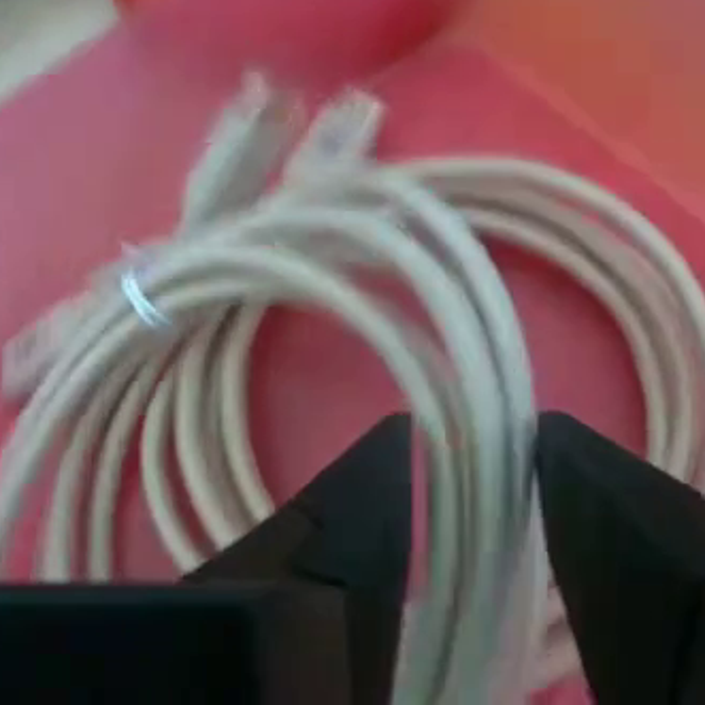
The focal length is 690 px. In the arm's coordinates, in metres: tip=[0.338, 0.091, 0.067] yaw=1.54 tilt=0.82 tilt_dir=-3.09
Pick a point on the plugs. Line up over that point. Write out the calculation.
Plugs: pixel (341, 135)
Going straight down, the gripper lands at: (479, 452)
Error right in the picture ≈ -0.038 m
Error up in the picture ≈ 0.114 m
Picture right, in the arm's axes = (cos(yaw), sin(yaw)) = (cos(1.54), sin(1.54)) = (0.031, 1.000)
Picture up, in the arm's axes = (-sin(yaw), cos(yaw)) = (-1.000, 0.031)
Move = error right * picture right + error up * picture up = -0.038 * (0.031, 1.000) + 0.114 * (-1.000, 0.031) = (-0.115, -0.034) m
New position = tip + move = (0.338, 0.091) + (-0.115, -0.034) = (0.223, 0.057) m
Length of the move = sqrt((-0.115)^2 + (-0.034)^2) = 0.120 m
Lined up to begin with (within 0.02 m)? 0.120 >= 0.02, so no
